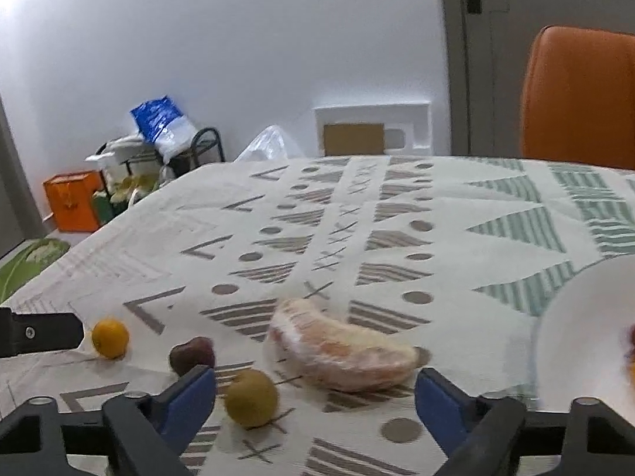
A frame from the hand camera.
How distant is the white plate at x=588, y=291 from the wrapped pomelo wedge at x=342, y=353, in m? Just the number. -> 0.132
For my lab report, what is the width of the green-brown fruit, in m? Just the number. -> 0.027
